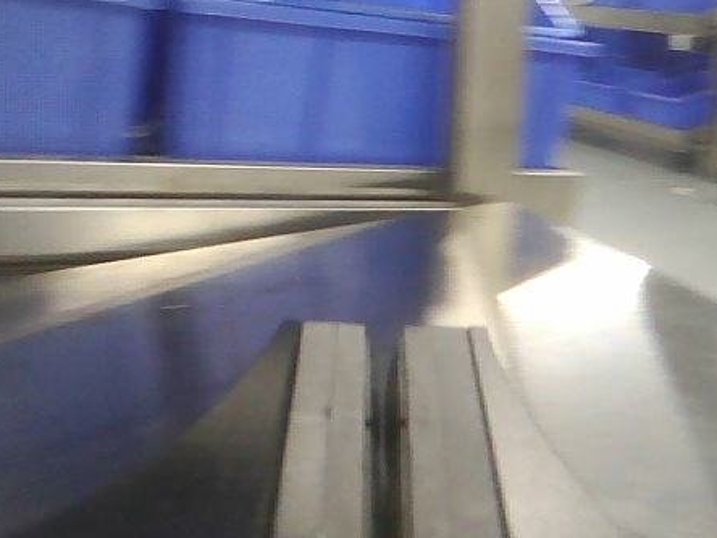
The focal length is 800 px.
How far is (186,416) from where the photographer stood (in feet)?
1.290

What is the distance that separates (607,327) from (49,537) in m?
0.459

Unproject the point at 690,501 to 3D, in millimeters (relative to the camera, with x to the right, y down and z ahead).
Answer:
(135, 94, 337)

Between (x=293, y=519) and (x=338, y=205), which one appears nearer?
(x=293, y=519)

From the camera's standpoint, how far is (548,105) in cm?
82.7

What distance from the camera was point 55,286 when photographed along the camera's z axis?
21.84 inches

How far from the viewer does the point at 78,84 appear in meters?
0.649

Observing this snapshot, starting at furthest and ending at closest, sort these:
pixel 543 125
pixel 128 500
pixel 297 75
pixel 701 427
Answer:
pixel 543 125
pixel 297 75
pixel 701 427
pixel 128 500

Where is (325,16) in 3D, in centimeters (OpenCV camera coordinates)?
(-3.1, -23.4, 72.4)

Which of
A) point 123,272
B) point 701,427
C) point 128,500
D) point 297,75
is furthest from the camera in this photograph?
point 297,75

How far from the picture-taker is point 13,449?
0.363 meters

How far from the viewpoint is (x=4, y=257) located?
593mm

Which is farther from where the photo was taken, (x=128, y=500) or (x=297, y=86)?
(x=297, y=86)

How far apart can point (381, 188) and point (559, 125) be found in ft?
0.723

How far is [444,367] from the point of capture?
102mm

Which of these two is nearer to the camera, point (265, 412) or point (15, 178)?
point (265, 412)

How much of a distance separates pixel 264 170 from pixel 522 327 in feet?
1.031

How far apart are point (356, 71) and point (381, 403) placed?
681 millimetres

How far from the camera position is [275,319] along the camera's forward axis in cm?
50.8

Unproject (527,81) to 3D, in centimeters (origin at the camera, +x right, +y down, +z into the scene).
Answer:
(17.3, -19.2, 80.4)

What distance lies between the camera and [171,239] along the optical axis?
25.42 inches

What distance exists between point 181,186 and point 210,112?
77 millimetres

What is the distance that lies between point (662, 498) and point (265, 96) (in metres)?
0.502
